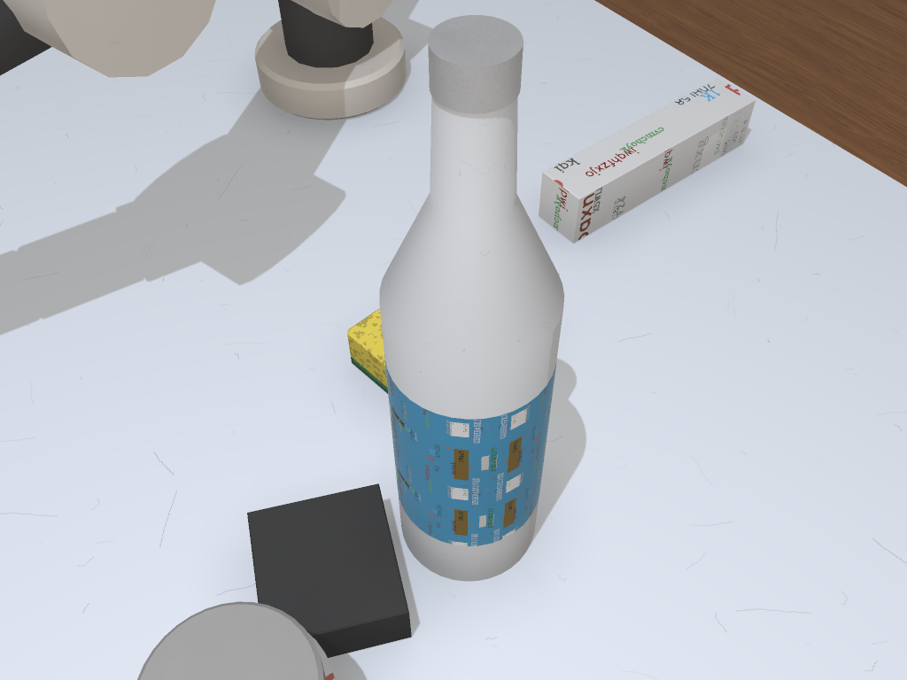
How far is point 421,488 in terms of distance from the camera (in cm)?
43.0

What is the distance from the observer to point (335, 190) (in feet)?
2.291

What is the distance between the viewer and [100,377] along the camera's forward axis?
0.580 m

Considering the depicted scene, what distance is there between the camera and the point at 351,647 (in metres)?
0.457

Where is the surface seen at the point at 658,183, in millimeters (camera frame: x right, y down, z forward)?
(155, -119, 684)

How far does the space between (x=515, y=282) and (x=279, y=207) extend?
39.1 centimetres

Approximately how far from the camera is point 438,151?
0.305 metres

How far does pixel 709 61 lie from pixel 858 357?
211.7 centimetres

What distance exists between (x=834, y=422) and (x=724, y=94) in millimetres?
287

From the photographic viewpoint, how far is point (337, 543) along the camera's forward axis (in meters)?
0.467

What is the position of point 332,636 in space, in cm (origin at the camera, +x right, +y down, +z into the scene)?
(-5.9, 14.5, 44.1)

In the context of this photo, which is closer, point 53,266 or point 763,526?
point 763,526

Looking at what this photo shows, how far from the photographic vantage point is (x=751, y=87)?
2.422m

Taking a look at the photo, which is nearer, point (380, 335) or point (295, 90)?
point (380, 335)

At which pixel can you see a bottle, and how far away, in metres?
(471,320), 0.338 metres

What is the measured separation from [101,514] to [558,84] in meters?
0.516

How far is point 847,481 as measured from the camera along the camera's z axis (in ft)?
1.728

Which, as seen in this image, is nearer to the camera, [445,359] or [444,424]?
[445,359]
